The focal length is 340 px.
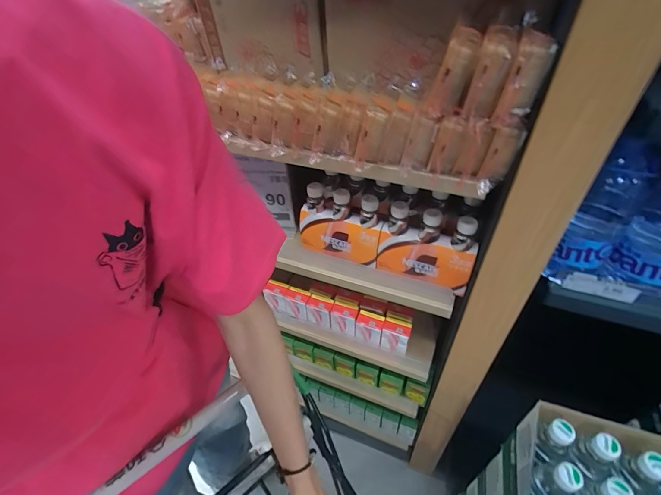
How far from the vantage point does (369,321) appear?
82.8 centimetres

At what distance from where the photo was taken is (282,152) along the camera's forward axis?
0.584m

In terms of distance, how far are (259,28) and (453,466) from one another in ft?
4.687

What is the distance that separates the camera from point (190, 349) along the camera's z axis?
1.700 ft

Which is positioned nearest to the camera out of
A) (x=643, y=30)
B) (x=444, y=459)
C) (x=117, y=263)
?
(x=117, y=263)

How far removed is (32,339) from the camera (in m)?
0.236

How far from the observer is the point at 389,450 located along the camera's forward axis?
4.098 ft

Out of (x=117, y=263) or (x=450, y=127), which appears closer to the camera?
(x=117, y=263)

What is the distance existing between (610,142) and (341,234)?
444 mm

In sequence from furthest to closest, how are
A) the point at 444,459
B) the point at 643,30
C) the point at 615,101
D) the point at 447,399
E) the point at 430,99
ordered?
the point at 444,459
the point at 447,399
the point at 430,99
the point at 615,101
the point at 643,30

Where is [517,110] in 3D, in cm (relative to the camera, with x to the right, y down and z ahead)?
(21.9, -16.0, 40.3)

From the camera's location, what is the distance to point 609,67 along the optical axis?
0.334m

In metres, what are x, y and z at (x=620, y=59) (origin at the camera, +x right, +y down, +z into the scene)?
(0.274, -0.178, 0.325)

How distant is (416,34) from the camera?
0.486 metres

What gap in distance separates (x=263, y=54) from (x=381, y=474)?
1.360 metres

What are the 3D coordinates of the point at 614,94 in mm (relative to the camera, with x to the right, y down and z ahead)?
(282, -152, 343)

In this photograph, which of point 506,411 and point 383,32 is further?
point 506,411

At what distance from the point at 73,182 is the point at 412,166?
0.420 meters

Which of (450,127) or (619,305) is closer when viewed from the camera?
(450,127)

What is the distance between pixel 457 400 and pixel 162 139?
33.16 inches

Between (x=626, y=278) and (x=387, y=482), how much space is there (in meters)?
1.090

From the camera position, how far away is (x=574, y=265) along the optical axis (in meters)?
0.546

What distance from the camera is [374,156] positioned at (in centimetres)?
52.3
